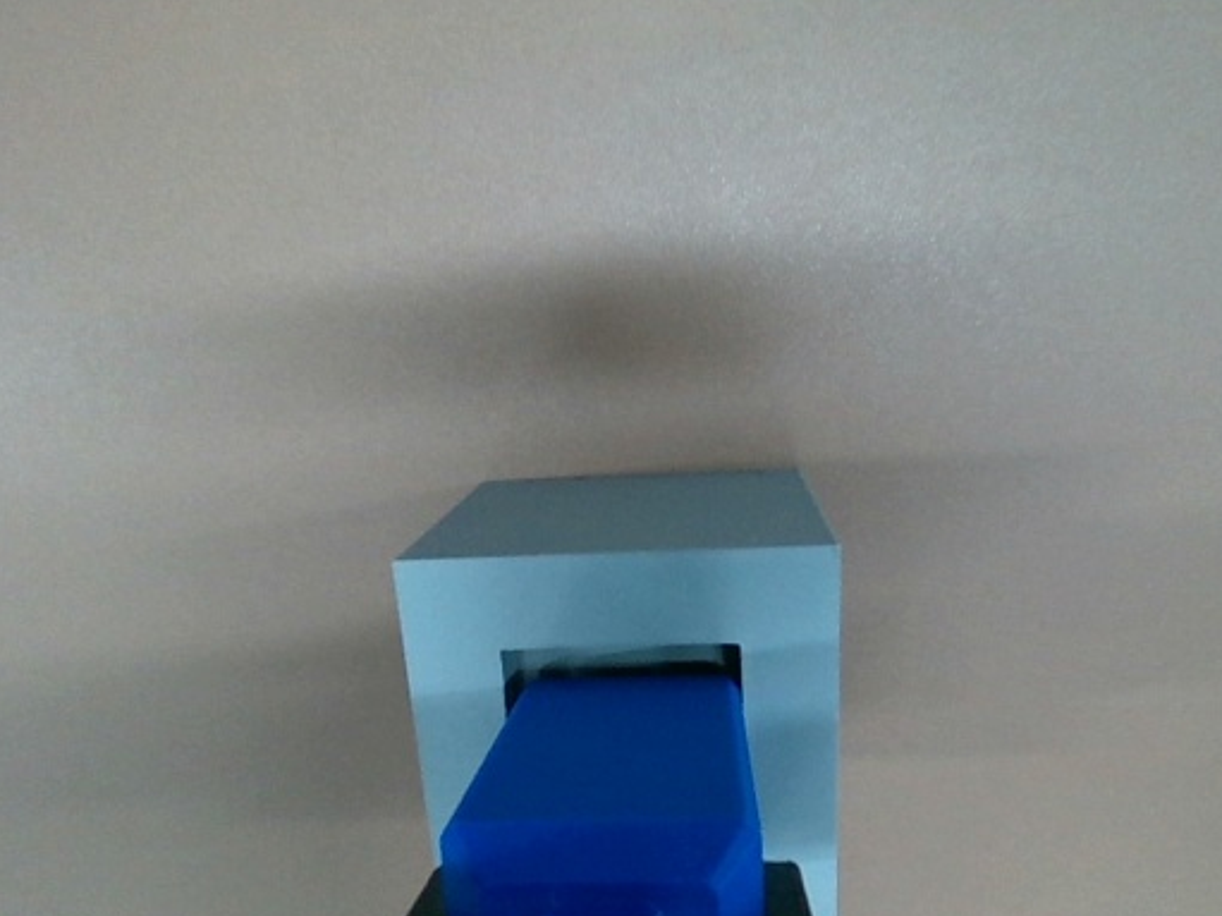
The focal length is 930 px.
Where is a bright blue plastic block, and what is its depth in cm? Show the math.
Location: (603, 866)
Edges: (449, 911), (762, 894)
Apparent size = √((762 − 449)² + (911 − 894)²) = 313 px
Actual size ≈ 4.5 cm
Depth = focal length × actual size ÷ apparent size = 930 × 4.5 ÷ 313 = 13.4 cm
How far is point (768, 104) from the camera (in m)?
0.233
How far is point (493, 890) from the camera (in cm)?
13.0
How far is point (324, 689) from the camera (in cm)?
28.0
